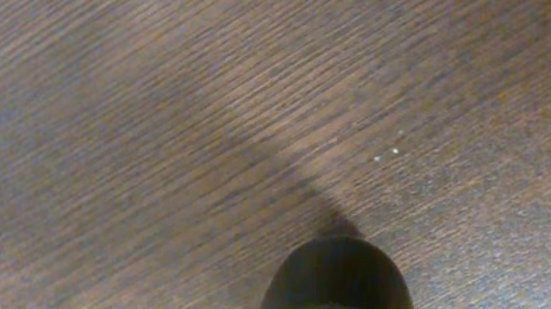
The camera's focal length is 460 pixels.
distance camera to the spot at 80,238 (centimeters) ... 17.1
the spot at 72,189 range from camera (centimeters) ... 17.5
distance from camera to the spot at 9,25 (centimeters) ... 19.0
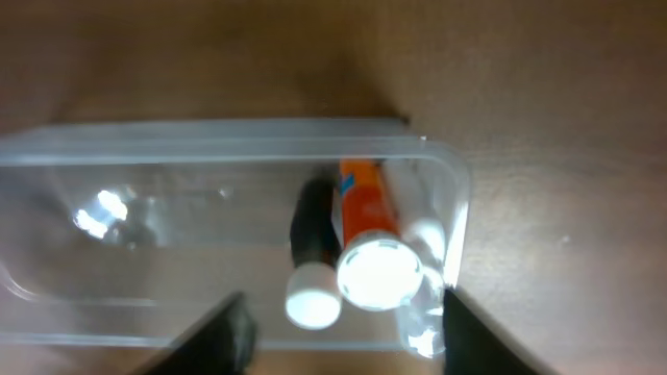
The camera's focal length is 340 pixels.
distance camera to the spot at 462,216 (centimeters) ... 27.7
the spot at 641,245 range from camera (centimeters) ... 28.6
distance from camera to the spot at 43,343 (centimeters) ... 37.2
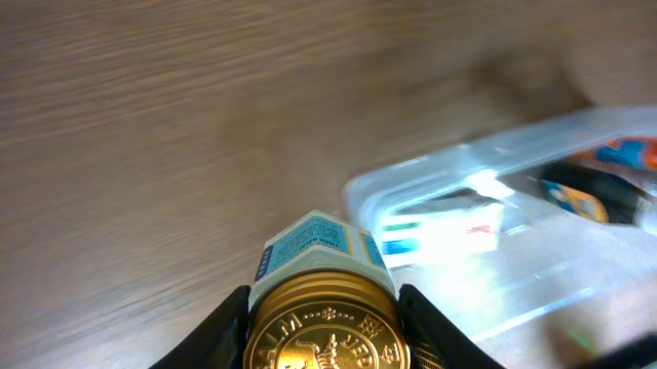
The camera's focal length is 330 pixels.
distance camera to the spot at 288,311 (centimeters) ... 7.5
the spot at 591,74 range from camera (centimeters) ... 33.8
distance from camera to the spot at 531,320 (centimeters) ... 41.3
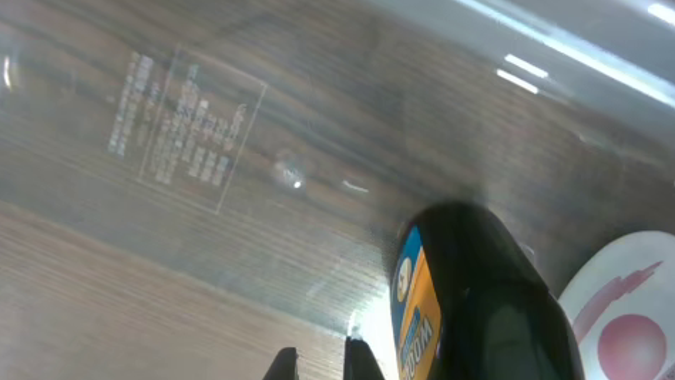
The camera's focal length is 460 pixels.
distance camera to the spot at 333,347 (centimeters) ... 18.1
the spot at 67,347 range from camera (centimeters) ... 17.9
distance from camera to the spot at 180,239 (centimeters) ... 16.3
